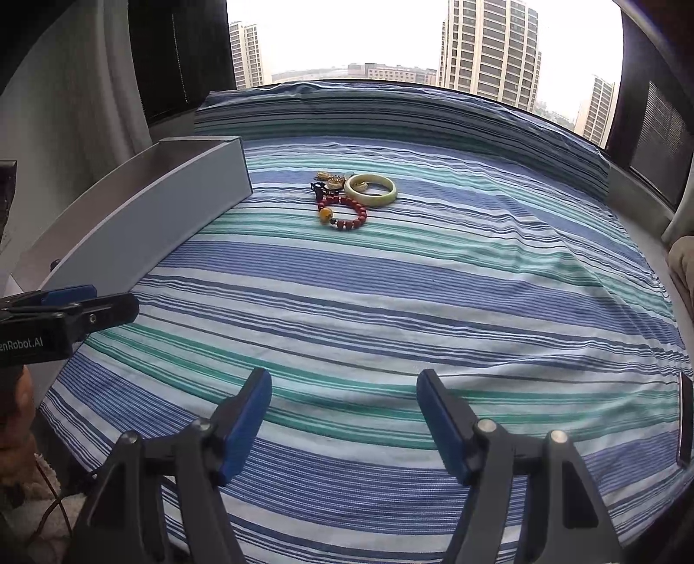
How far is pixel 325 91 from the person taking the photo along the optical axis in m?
0.497

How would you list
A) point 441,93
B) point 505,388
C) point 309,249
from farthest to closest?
1. point 441,93
2. point 309,249
3. point 505,388

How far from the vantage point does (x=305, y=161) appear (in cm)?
45.9

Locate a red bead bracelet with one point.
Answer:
(354,208)

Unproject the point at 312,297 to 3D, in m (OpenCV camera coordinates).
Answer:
(-0.029, -0.002, 0.254)

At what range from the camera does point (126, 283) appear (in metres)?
0.260

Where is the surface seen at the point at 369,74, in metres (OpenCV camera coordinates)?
(0.078, -0.662, 0.569)

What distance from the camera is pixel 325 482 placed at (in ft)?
0.504

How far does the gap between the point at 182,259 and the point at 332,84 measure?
56.2 cm

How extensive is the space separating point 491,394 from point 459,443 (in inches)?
5.82

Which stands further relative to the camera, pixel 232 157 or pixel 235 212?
pixel 235 212

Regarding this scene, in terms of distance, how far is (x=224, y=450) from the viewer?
0.067 metres

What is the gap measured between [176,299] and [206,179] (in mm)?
169

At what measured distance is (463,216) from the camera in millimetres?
337

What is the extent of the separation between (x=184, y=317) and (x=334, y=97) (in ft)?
1.911

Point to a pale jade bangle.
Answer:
(371, 190)

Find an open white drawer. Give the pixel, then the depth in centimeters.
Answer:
(143,226), 25.2 centimeters

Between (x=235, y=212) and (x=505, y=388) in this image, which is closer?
(x=505, y=388)

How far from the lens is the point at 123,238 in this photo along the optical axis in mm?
234

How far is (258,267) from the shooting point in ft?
0.924
